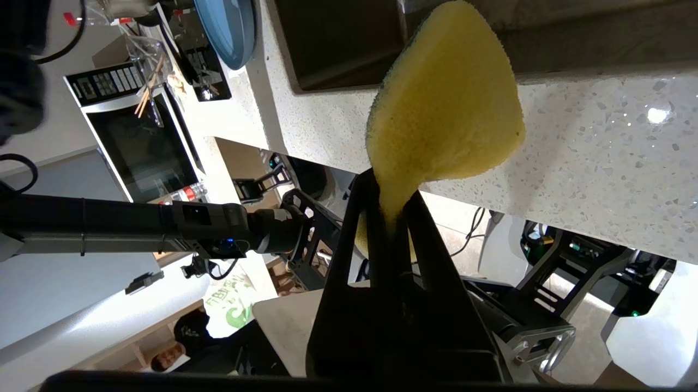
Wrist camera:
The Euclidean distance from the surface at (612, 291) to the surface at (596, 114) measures 1025 mm.
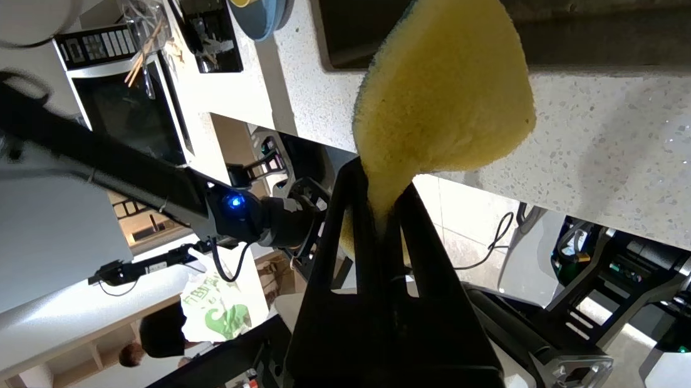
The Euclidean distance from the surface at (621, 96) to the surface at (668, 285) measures 864 mm.
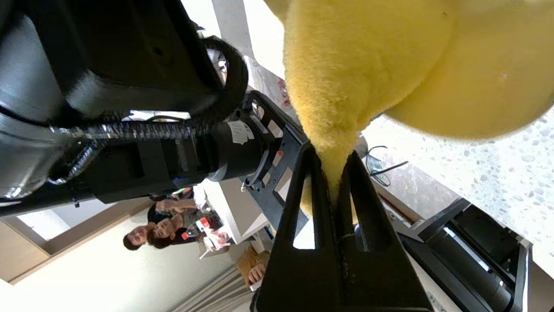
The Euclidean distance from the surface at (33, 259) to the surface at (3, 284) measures 335 mm.
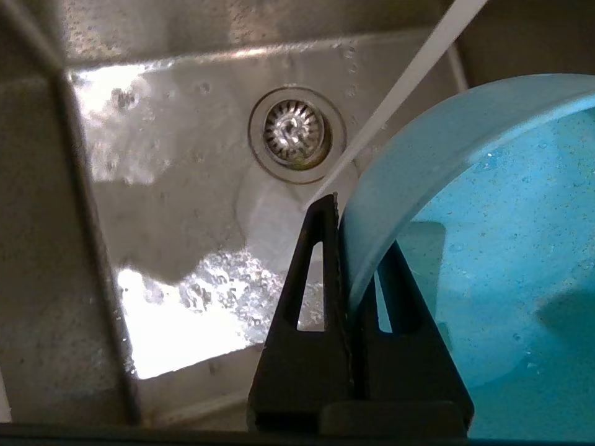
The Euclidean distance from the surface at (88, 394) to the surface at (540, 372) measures 305 mm.
